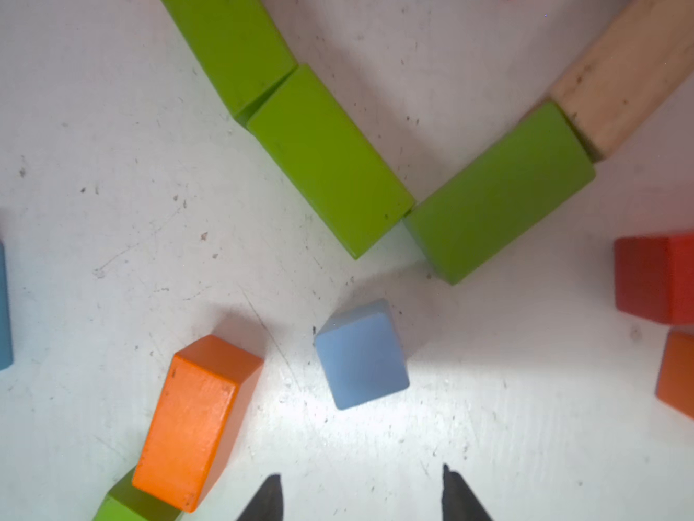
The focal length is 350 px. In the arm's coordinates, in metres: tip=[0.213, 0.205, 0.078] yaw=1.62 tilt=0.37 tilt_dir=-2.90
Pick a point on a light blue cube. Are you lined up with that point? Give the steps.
Light blue cube: at (360, 353)
Spot straight below the gripper: (382, 391)
Error right in the image: about -0.008 m
Error up in the image: about 0.024 m
Image right, in the arm's axes = (cos(yaw), sin(yaw)) = (cos(1.62), sin(1.62)) = (-0.049, 0.999)
Image up, in the arm's axes = (-sin(yaw), cos(yaw)) = (-0.999, -0.049)
Move = error right * image right + error up * image up = -0.008 * (-0.049, 0.999) + 0.024 * (-0.999, -0.049) = (-0.024, -0.009) m
Goal = tip + move = (0.213, 0.205) + (-0.024, -0.009) = (0.189, 0.196) m
Length of the move = sqrt((-0.024)^2 + (-0.009)^2) = 0.026 m
Lined up (within 0.02 m)? 0.026 >= 0.02, so no
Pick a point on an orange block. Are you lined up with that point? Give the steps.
Orange block: at (214, 373)
Spot straight below the gripper: (382, 391)
Error right in the image: about -0.065 m
Error up in the image: about 0.015 m
Image right, in the arm's axes = (cos(yaw), sin(yaw)) = (cos(1.62), sin(1.62)) = (-0.049, 0.999)
Image up, in the arm's axes = (-sin(yaw), cos(yaw)) = (-0.999, -0.049)
Move = error right * image right + error up * image up = -0.065 * (-0.049, 0.999) + 0.015 * (-0.999, -0.049) = (-0.012, -0.066) m
Goal = tip + move = (0.213, 0.205) + (-0.012, -0.066) = (0.201, 0.139) m
Length of the move = sqrt((-0.012)^2 + (-0.066)^2) = 0.067 m
Lined up (within 0.02 m)? 0.067 >= 0.02, so no
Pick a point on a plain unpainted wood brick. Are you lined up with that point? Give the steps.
Plain unpainted wood brick: at (681, 15)
Spot straight below the gripper: (382, 391)
Error right in the image: about 0.097 m
Error up in the image: about 0.132 m
Image right, in the arm's axes = (cos(yaw), sin(yaw)) = (cos(1.62), sin(1.62)) = (-0.049, 0.999)
Image up, in the arm's axes = (-sin(yaw), cos(yaw)) = (-0.999, -0.049)
Move = error right * image right + error up * image up = 0.097 * (-0.049, 0.999) + 0.132 * (-0.999, -0.049) = (-0.137, 0.090) m
Goal = tip + move = (0.213, 0.205) + (-0.137, 0.090) = (0.076, 0.295) m
Length of the move = sqrt((-0.137)^2 + 0.090^2) = 0.164 m
Lined up (within 0.02 m)? 0.164 >= 0.02, so no
